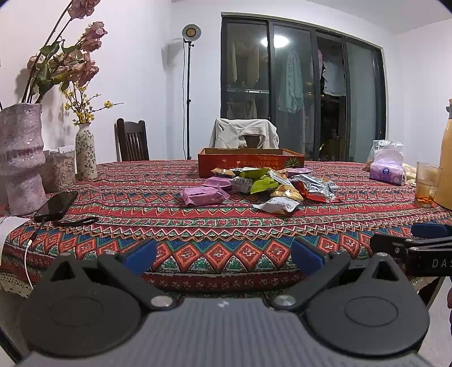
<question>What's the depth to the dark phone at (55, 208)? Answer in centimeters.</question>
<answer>Roughly 32.0 cm</answer>
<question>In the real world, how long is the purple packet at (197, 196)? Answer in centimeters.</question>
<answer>Roughly 9.4 cm</answer>
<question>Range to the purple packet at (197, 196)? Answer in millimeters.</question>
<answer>Roughly 385 mm</answer>
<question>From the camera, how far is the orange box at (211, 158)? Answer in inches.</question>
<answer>Roughly 23.5 in</answer>
